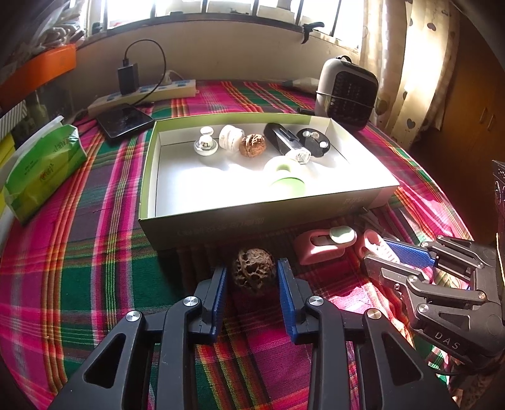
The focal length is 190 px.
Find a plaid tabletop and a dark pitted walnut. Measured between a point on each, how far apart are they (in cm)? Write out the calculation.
Plaid tabletop: at (95, 252), depth ≈ 11.7 cm
Dark pitted walnut: at (252, 273), depth ≈ 10.6 cm
Difference across the image ≈ 12.8 cm
Depth difference = 11.7 - 10.6 = 1.1 cm
Total distance = √(difference across the image² + depth difference²) = √(12.8² + 1.1²) = 12.8 cm
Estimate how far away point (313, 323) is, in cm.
6.9
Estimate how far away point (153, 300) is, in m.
0.107
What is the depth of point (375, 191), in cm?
15.7
